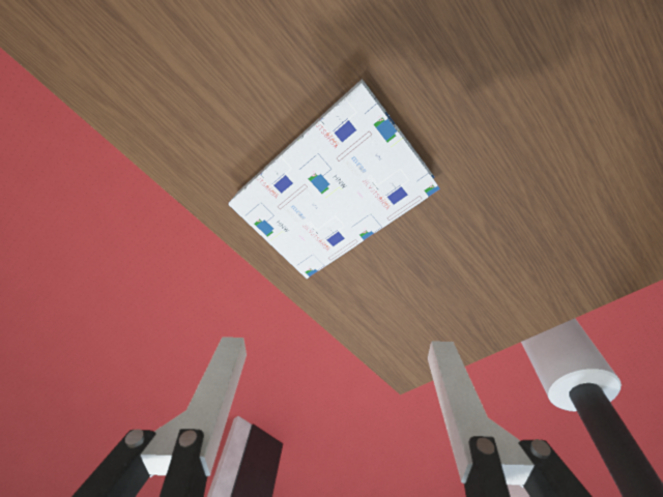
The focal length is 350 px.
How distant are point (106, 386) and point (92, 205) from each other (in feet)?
3.472

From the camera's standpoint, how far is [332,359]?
4.946 ft

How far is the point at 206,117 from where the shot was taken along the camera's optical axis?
1.149 ft

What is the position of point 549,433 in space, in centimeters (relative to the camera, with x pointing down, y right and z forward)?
(86.9, 102.5, 164.3)

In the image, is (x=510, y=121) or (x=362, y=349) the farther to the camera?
(x=362, y=349)

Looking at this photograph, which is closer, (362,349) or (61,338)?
(362,349)

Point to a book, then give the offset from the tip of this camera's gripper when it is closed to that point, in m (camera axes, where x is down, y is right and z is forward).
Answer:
[336, 183], offset (-0.102, 0.002, 0.205)

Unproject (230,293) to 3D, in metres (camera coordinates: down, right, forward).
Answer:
(0.175, -0.393, 1.359)

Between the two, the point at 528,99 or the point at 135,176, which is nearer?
the point at 528,99

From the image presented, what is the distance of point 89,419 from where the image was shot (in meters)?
1.939

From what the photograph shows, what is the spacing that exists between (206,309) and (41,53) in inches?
46.72

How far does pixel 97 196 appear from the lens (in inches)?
46.51

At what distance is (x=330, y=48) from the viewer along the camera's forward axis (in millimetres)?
309

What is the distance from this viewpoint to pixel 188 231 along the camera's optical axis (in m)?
1.224

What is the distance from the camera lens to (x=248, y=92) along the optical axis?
1.098 ft

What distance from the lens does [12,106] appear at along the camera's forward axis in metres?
1.044

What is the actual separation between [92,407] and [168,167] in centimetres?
207.5

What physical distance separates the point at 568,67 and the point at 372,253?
252mm
